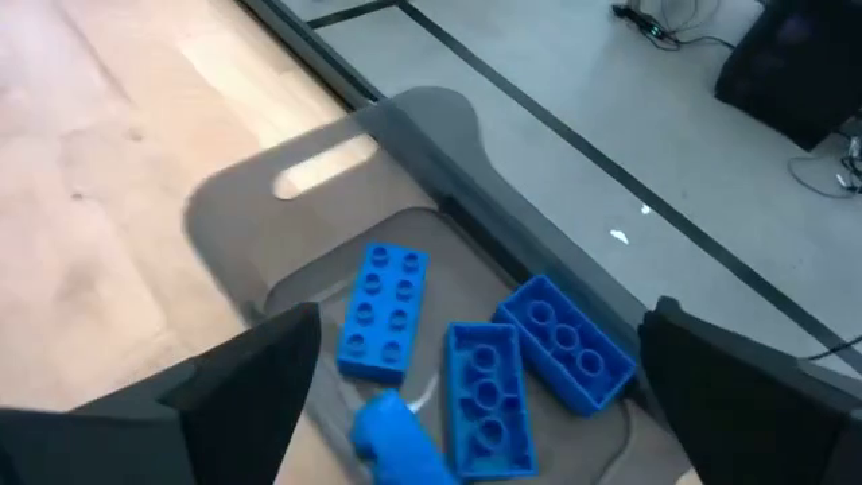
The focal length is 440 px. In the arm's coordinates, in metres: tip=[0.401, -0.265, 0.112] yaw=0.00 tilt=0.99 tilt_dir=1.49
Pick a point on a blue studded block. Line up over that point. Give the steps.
Blue studded block: pixel (379, 332)
Spot straight below the gripper: (429, 427)
Error right in the image ~ -0.025 m
Error up in the image ~ 0.034 m
Image right, in the arm's axes = (cos(yaw), sin(yaw)) = (cos(0.00), sin(0.00)) = (1.000, 0.000)
Image up, in the arm's axes = (-sin(yaw), cos(yaw)) = (0.000, 1.000)
Move = error right * image right + error up * image up = -0.025 * (1.000, 0.000) + 0.034 * (0.000, 1.000) = (-0.025, 0.034) m
Target = tip + move = (0.401, -0.265) + (-0.025, 0.034) = (0.376, -0.231) m
Length of the move = sqrt((-0.025)**2 + 0.034**2) = 0.042 m
Lined up already (within 0.02 m)? 0.042 >= 0.02, so no
